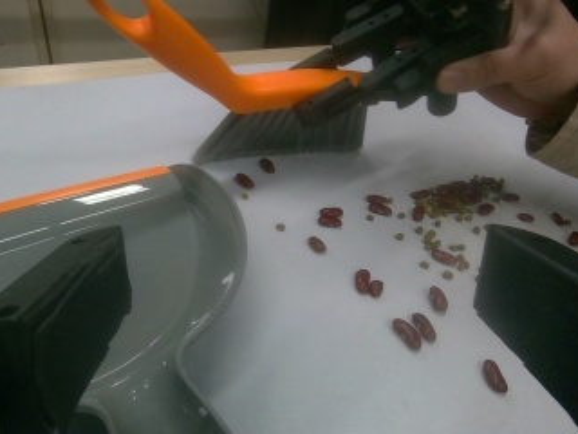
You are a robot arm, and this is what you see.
Which is closer to the camera if you compare point (385, 272) and point (161, 152)?
=> Point (385, 272) is nearer.
checking depth order, point (2, 38) or point (190, 22) nearer the camera?
=> Looks like point (2, 38).
Compared with point (132, 123), is point (409, 102) farther from the camera?
=> no
How far is point (190, 22) away from point (161, 152) (centimeters)?
=> Roughly 139.0 centimeters in a straight line.
What's the as-the-crow-flies distance from point (132, 123) to point (409, 102) (centimeters)?
=> 20.8 centimeters or so.
Distance of point (410, 67) from camera < 44 centimeters?
=> yes
